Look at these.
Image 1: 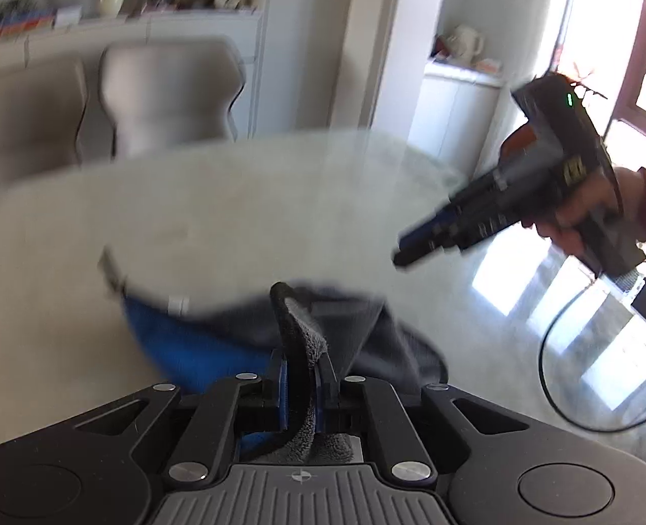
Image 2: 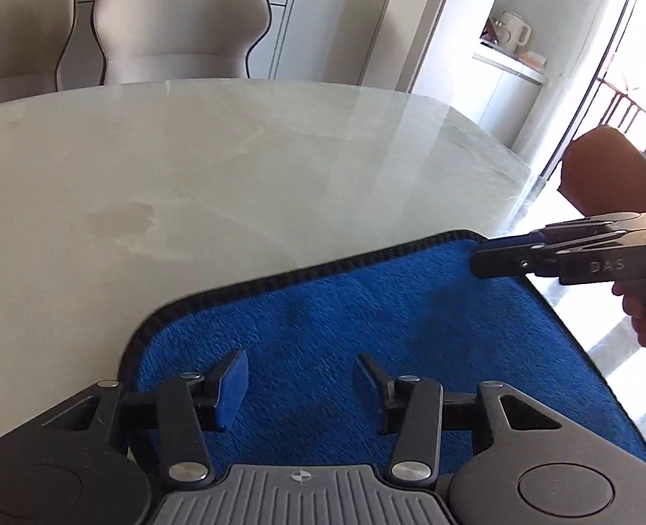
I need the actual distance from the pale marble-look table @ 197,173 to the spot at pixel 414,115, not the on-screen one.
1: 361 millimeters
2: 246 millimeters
1
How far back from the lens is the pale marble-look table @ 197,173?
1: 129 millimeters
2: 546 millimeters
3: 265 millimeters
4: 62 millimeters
3
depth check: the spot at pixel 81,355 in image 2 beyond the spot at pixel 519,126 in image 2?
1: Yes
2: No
2
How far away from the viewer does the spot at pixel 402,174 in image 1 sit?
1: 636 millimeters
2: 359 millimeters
1
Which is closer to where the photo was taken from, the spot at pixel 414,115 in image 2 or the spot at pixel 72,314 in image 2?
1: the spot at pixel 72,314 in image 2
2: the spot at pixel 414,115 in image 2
1
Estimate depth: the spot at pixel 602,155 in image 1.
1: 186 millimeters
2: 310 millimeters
1
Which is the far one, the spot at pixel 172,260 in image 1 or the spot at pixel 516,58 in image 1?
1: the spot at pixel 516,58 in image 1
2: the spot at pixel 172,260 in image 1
1
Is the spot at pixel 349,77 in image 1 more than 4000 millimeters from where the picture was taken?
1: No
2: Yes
1
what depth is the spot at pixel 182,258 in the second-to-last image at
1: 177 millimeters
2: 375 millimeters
2
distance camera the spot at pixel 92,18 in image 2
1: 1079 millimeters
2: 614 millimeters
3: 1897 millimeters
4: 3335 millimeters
2
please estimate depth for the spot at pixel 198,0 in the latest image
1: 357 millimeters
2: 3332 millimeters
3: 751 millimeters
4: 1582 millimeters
3
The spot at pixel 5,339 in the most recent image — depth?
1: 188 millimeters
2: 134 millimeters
2
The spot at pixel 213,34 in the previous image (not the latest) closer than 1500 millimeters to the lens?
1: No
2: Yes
2
